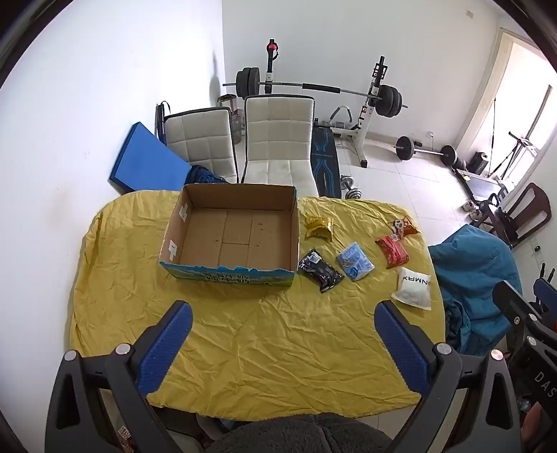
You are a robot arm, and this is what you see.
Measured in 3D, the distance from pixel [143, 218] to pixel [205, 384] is 56.9 centimetres.
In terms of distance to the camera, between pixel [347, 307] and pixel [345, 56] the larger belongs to pixel [345, 56].
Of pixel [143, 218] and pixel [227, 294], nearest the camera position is pixel [227, 294].
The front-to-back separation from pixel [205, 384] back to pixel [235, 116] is 161.7 centimetres.
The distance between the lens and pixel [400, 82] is 168.7 centimetres.
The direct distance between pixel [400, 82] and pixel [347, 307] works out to 236.7 centimetres.
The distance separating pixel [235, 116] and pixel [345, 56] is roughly 127.5 centimetres.
